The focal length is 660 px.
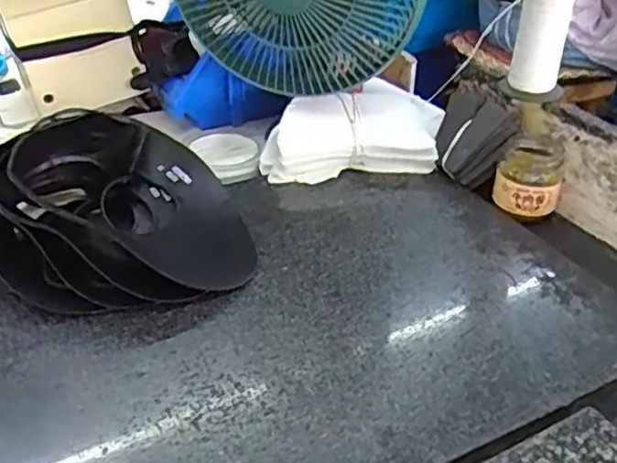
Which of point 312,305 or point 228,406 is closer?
point 228,406

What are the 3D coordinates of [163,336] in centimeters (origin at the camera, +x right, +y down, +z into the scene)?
(-10.6, 7.7, 48.3)

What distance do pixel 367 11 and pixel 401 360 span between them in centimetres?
32.9

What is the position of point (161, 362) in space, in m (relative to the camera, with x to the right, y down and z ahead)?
(-0.103, 0.092, 0.461)

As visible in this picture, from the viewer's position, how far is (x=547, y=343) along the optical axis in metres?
0.48

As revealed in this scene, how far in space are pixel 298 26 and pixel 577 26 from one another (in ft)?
4.09

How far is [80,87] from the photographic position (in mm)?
804

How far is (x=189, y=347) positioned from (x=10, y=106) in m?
0.59

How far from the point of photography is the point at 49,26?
74.2cm

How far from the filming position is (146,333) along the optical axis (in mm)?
483

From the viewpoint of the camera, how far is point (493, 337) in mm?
484

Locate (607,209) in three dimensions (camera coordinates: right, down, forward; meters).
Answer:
(0.276, -0.020, 0.609)

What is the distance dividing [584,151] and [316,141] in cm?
25.6

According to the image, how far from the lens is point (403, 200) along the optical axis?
653 mm

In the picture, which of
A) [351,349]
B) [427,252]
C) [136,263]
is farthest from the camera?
[427,252]

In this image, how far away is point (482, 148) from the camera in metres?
0.66

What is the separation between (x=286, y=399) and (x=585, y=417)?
0.19 meters

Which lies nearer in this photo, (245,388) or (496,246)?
(245,388)

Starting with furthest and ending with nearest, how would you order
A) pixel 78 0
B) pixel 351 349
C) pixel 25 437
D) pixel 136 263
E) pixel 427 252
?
pixel 78 0 → pixel 427 252 → pixel 136 263 → pixel 351 349 → pixel 25 437

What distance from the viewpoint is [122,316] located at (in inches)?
19.53

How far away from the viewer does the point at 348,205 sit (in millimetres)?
644

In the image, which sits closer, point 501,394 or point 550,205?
point 501,394

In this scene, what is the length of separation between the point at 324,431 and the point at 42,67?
23.30 inches
